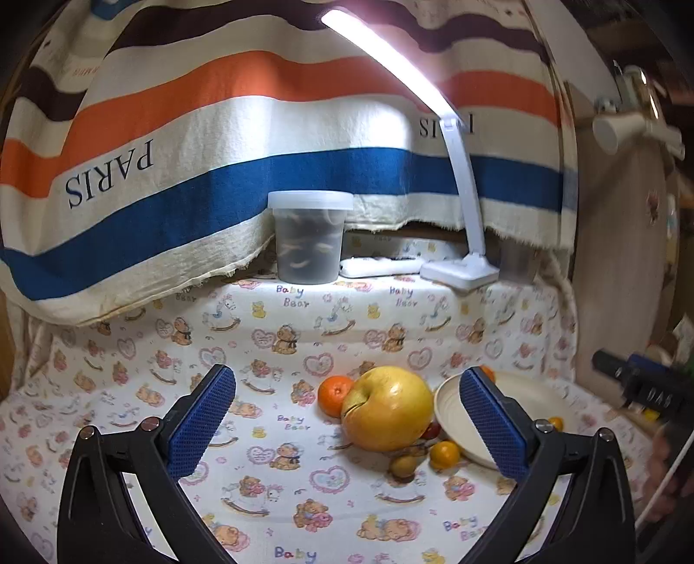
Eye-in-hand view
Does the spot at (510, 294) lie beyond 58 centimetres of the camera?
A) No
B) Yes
A
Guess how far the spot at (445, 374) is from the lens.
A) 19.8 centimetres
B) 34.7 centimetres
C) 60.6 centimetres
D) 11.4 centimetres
B
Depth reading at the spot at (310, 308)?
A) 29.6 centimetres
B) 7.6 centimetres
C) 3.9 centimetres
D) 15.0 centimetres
A
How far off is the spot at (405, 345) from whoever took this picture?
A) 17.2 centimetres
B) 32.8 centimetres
B
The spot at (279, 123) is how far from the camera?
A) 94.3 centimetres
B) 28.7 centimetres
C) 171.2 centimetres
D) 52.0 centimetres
B
